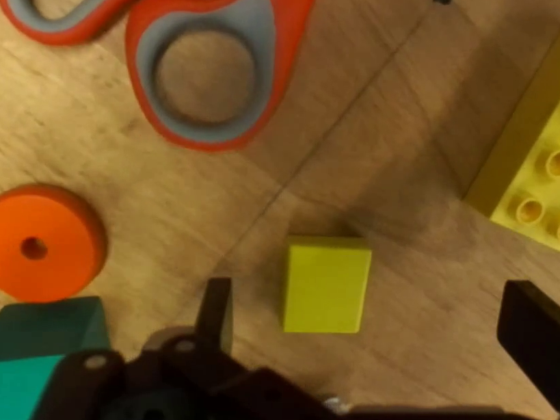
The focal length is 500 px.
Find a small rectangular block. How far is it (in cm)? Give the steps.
Pixel: (325, 286)
Endpoints: (325, 333), (328, 236)
Apparent size = √((328 − 325)² + (333 − 236)²) = 97 px
True size ≈ 3.4 cm
Distance = focal length × true size ÷ apparent size = 500 × 3.4 ÷ 97 = 17.5 cm
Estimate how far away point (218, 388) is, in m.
0.09
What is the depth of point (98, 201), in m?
0.16
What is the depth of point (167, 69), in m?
0.15
